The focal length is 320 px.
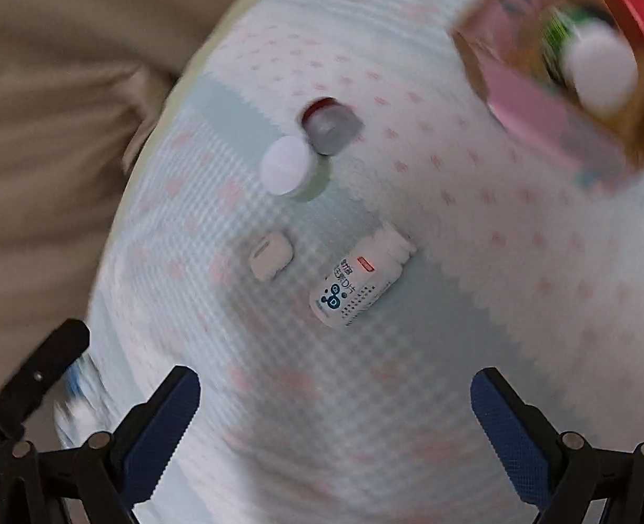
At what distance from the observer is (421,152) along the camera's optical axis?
29.5 centimetres

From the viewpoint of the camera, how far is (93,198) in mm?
668

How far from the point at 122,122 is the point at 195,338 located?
1.716ft

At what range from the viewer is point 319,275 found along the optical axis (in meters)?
0.350

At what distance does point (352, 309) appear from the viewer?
0.297 meters

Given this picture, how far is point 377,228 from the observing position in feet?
1.044

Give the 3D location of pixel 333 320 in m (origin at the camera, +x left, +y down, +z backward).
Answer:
(-0.011, 0.056, -0.305)

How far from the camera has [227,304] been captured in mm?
422

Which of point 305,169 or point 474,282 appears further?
point 305,169

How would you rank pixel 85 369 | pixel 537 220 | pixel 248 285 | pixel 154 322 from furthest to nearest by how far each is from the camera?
pixel 85 369 → pixel 154 322 → pixel 248 285 → pixel 537 220

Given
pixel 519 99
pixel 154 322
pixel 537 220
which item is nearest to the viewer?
pixel 519 99

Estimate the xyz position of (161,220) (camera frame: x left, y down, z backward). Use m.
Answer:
(0.288, -0.076, -0.525)

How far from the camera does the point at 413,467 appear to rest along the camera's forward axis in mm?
278

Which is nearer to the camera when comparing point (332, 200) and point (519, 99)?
point (519, 99)

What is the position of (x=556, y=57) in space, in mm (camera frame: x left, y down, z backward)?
(-174, -158, -156)

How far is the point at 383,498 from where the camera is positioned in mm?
290

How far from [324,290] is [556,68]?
0.945 ft

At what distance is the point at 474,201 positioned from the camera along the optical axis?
26.8 centimetres

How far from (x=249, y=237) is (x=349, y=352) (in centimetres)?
19.4

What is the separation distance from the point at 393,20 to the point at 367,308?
34.8cm

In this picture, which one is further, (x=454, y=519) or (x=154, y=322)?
(x=154, y=322)

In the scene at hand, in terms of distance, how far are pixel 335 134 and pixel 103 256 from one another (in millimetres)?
703

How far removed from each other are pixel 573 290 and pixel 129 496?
0.308 metres
